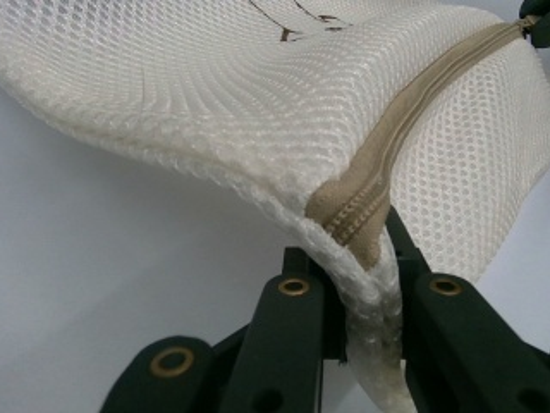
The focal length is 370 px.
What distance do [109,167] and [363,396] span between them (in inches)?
4.49

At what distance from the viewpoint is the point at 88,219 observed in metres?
0.124

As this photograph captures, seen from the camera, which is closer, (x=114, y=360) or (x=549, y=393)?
(x=549, y=393)

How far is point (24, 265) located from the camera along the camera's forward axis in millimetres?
111

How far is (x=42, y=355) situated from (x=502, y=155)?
0.165 m

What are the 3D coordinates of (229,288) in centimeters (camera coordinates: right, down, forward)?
(-1.4, 2.6, 12.2)

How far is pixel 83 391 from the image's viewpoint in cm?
9.7

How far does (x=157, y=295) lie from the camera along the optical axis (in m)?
0.115

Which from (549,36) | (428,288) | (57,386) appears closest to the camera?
(428,288)

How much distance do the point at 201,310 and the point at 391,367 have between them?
6.0 centimetres

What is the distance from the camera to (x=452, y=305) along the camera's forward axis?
0.060 m

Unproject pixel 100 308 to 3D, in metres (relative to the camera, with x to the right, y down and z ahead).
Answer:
(-0.049, 0.029, 0.109)

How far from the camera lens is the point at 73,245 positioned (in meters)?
0.118

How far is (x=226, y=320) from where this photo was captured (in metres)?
0.115

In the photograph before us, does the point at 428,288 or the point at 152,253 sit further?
the point at 152,253

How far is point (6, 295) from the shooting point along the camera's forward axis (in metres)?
0.106
